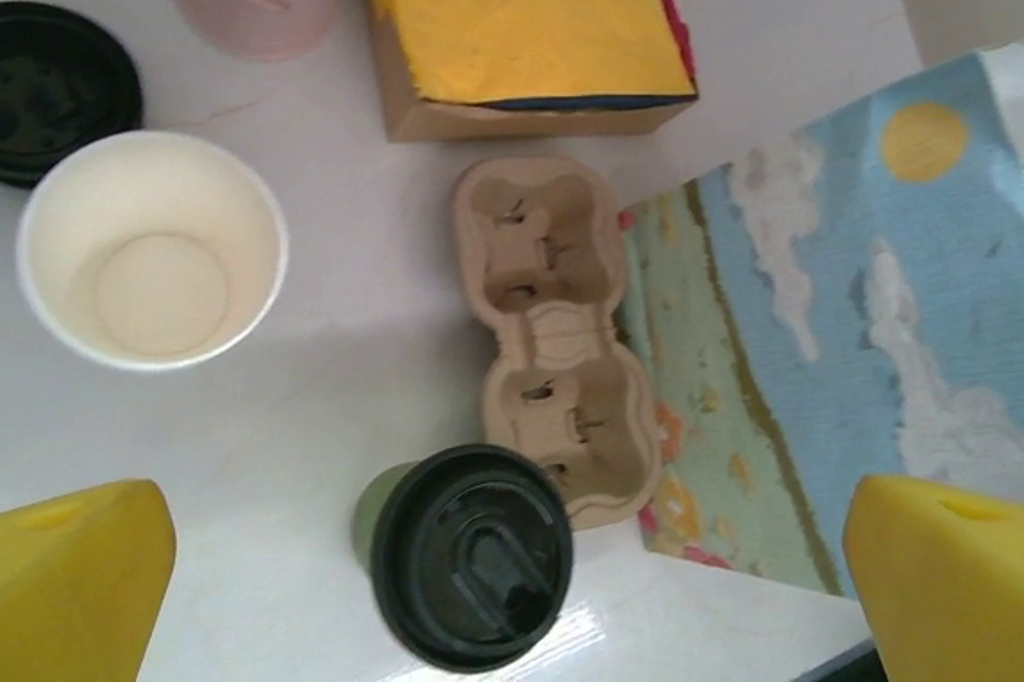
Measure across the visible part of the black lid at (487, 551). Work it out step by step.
True span: about 8.4 cm
Endpoints: (375, 596), (568, 519)
Apparent span = sqrt((568 - 375)^2 + (596 - 519)^2) = 208 px
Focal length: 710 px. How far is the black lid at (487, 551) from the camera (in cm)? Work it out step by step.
Distance = focal length * true span / apparent span = 710 * 8.4 / 208 = 28.7 cm
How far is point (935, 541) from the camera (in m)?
0.076
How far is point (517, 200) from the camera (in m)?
0.430
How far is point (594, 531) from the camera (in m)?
0.433
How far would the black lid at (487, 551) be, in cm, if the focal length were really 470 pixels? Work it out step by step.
Distance = focal length * true span / apparent span = 470 * 8.4 / 208 = 19.0 cm
